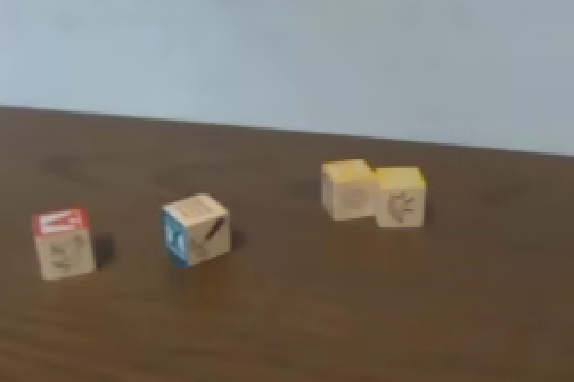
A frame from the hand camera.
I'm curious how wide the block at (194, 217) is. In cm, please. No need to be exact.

4cm

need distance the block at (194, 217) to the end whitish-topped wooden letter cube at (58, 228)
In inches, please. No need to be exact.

3in

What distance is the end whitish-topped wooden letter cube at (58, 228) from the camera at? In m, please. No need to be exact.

0.42m

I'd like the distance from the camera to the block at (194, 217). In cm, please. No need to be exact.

44cm

